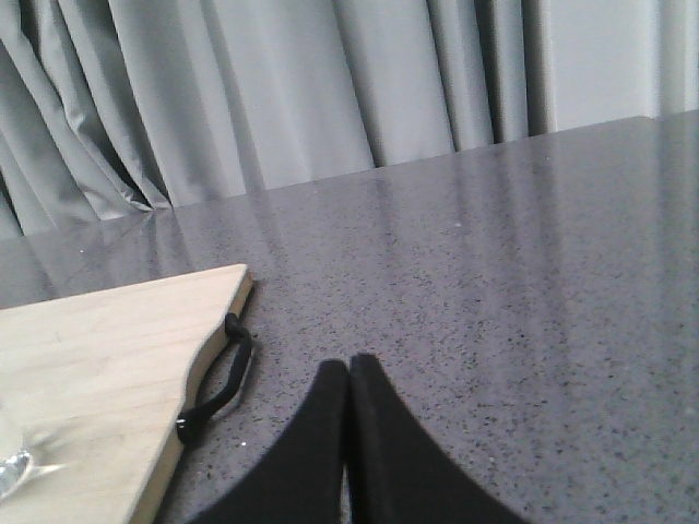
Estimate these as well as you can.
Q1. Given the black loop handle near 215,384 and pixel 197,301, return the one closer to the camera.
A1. the black loop handle near 215,384

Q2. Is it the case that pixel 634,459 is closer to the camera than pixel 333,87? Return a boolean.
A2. true

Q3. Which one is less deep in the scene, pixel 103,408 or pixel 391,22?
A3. pixel 103,408

